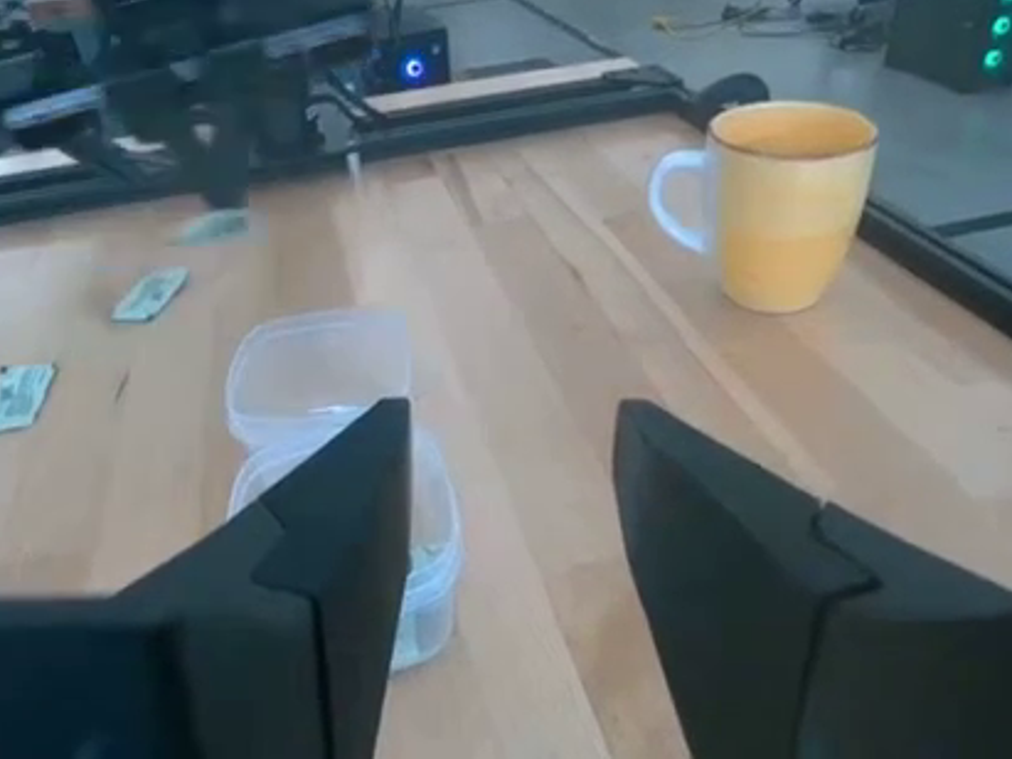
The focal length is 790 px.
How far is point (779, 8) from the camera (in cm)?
455.5
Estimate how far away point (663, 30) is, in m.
4.510
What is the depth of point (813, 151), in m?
0.460
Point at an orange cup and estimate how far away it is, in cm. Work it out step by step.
Position in the image: (781, 166)
Edges: (650, 177), (858, 222)
Apparent size = sqrt((858 - 650)^2 + (222 - 177)^2) = 213 px
Actual size: about 11.8 cm
Distance from the camera = focal length * actual size / apparent size = 790 * 11.8 / 213 = 43.8 cm
